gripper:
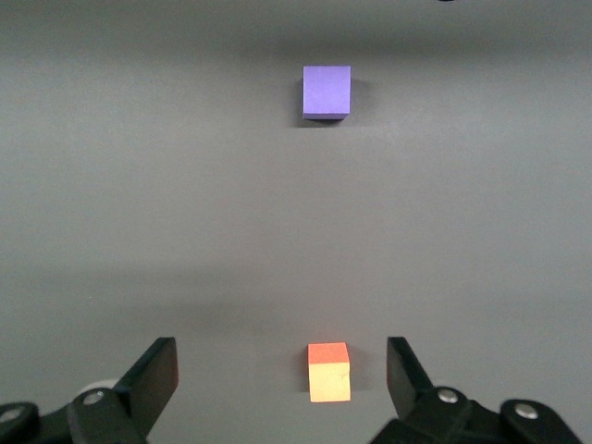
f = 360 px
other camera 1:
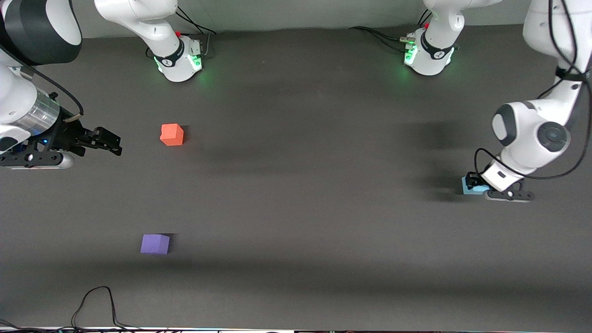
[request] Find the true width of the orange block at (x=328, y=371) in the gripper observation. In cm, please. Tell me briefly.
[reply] 6.2 centimeters, roughly.
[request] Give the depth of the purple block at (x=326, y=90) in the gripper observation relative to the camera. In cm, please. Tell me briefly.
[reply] It's 47.0 centimeters away.
